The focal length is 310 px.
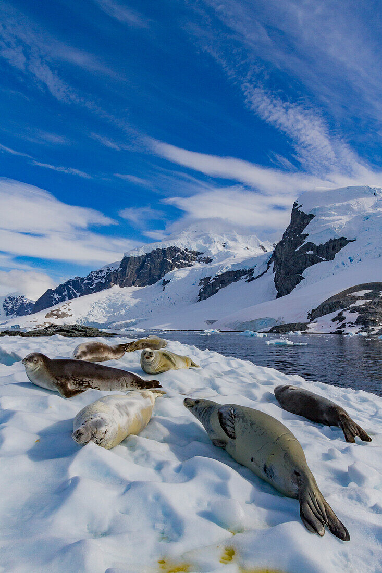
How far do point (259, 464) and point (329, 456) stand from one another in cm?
125

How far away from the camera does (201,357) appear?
34.4 feet

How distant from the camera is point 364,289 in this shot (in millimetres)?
42000

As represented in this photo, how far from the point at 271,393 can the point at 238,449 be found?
3.17 metres

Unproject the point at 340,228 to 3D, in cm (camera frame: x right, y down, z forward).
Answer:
(3088, -1204, 6506)

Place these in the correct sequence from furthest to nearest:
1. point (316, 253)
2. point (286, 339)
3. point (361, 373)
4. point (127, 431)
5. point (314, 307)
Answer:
1. point (316, 253)
2. point (314, 307)
3. point (286, 339)
4. point (361, 373)
5. point (127, 431)

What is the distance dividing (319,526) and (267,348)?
1994cm

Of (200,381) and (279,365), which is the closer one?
(200,381)

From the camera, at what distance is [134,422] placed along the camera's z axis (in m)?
3.64

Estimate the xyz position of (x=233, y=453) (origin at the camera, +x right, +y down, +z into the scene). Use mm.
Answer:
(470, 1844, 3457)

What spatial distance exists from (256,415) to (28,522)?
7.89 ft

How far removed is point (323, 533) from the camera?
90.0 inches

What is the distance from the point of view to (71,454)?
2.91 metres

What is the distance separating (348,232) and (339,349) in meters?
51.4

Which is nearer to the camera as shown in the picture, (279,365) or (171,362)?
(171,362)

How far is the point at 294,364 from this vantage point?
14.0 meters

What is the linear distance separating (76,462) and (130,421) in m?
0.92

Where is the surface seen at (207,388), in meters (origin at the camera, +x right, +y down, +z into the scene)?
(0.32, 2.01, 6.18)

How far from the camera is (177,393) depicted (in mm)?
5445

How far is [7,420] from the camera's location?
3424 millimetres

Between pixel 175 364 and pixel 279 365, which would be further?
pixel 279 365

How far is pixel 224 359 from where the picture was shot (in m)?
10.5

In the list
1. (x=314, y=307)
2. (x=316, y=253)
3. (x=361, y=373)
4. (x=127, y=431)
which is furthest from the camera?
(x=316, y=253)
